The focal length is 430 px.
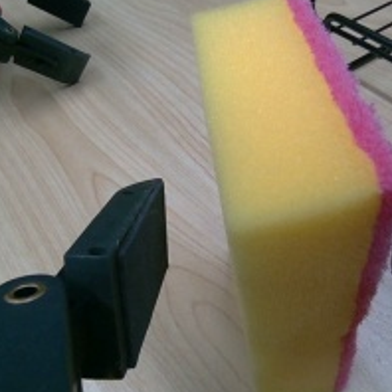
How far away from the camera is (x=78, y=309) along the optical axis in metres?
0.076

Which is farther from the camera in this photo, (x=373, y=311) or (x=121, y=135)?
(x=121, y=135)

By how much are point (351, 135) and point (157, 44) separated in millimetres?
265

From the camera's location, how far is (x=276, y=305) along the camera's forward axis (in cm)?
8.5

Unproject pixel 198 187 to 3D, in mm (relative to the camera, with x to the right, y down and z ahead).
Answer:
(2, -4, 215)

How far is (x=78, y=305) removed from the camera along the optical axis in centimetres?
7.6

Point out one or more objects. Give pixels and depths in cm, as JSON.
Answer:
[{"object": "sponge", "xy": [299, 189], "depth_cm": 6.6}]

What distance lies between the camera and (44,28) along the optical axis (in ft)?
1.153

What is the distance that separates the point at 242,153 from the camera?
74 millimetres

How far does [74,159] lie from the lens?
0.245 metres

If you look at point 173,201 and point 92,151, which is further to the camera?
point 92,151

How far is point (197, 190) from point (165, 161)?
2.9 cm

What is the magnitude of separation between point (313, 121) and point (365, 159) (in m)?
0.013

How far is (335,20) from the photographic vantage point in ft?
0.707

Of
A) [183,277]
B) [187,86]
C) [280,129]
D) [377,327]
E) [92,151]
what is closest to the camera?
[280,129]

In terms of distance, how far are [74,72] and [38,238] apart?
12.1 cm

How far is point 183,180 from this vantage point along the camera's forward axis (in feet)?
0.722

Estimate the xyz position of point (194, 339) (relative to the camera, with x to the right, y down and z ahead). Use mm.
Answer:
(0, 55, 165)
